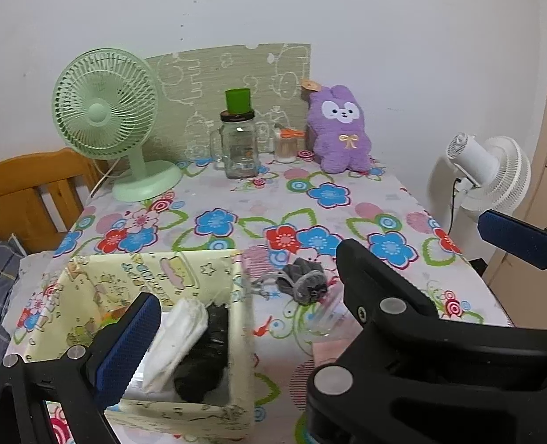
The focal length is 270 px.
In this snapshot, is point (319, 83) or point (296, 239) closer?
point (296, 239)

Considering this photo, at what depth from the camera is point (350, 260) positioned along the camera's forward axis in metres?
0.10

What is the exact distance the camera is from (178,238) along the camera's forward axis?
1.376ft

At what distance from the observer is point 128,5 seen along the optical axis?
1.357ft

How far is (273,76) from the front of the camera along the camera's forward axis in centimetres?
58.5

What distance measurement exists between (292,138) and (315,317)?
1.392 ft

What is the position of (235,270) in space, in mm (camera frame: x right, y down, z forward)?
(-32, 42, 230)

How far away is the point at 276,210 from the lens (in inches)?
18.69

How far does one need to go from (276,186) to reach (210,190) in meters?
0.13

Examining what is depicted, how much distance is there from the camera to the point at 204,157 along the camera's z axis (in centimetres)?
68.2

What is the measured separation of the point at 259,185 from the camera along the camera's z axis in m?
0.55

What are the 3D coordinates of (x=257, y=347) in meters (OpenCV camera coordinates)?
(-0.017, 0.134, 0.268)

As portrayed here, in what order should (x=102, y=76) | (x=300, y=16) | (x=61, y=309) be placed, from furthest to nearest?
1. (x=300, y=16)
2. (x=102, y=76)
3. (x=61, y=309)

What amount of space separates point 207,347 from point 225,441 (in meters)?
0.10

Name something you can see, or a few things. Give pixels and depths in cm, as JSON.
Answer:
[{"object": "green desk fan", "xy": [107, 123], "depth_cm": 37.8}, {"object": "black cloth", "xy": [204, 365], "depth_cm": 19.9}, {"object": "pale yellow cartoon-print fabric box", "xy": [242, 334], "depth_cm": 18.1}, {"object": "small container", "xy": [286, 147], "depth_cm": 61.1}, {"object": "green cup", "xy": [238, 102], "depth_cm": 49.1}, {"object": "white cloth", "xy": [182, 336], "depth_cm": 19.5}]

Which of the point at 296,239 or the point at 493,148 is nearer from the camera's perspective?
the point at 296,239

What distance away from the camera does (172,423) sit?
137 millimetres

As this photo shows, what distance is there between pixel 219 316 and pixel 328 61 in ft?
2.02
